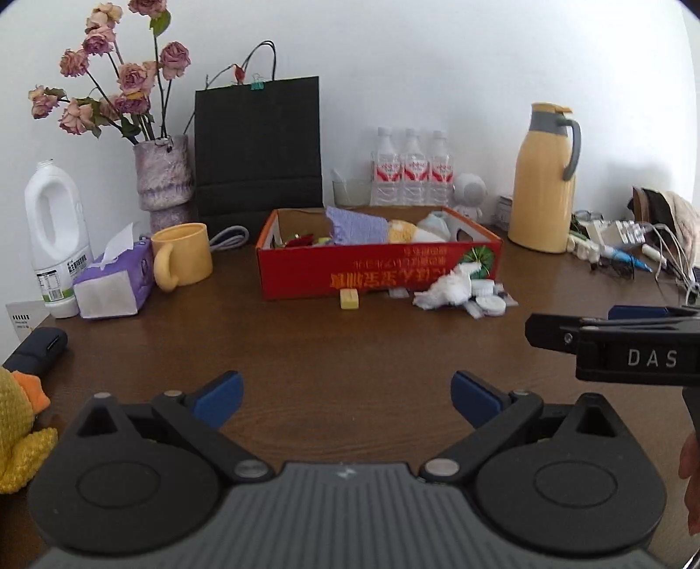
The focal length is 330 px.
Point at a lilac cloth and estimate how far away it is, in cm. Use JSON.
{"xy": [353, 228], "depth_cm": 49.3}
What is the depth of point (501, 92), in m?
0.642
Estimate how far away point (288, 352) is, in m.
0.319
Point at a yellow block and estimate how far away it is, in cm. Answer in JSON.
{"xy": [348, 295], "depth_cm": 40.6}
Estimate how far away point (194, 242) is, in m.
0.452
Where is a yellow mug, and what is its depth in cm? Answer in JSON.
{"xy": [180, 247], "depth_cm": 43.8}
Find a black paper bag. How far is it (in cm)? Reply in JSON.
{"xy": [256, 139], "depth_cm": 55.6}
